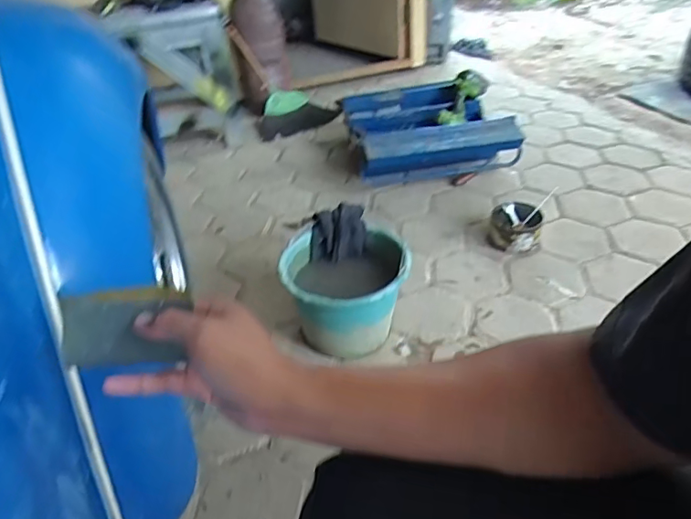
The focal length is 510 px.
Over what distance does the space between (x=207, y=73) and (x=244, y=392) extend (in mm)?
1870

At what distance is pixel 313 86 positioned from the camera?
245.3 cm

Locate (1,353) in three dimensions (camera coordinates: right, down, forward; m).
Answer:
(-0.250, 0.068, 0.374)

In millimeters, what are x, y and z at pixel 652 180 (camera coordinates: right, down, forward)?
(987, -254, 1657)

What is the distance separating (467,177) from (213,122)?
1.000 metres

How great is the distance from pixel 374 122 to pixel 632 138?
3.202ft

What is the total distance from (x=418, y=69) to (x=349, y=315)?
6.671 ft

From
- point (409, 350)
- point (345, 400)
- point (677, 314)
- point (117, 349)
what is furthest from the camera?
point (409, 350)

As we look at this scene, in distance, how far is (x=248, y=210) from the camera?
1752 mm

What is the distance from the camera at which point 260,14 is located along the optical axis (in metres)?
2.130

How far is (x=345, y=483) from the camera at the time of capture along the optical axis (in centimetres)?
42.4

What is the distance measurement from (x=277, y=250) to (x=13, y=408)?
3.900 feet

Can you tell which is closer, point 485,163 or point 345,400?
point 345,400

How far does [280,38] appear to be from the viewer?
227.1 cm

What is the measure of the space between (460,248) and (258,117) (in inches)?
47.30

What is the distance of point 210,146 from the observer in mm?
2215

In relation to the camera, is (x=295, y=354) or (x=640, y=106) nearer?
(x=295, y=354)

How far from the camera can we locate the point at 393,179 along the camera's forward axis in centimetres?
180.7

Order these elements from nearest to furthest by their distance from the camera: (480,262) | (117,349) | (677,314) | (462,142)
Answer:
(677,314)
(117,349)
(480,262)
(462,142)

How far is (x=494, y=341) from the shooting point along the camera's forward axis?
3.951ft

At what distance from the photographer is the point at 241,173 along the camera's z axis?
1.886m

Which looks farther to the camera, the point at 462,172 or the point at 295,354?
the point at 462,172

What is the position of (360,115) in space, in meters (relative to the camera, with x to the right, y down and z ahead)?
(0.057, -0.546, 1.955)
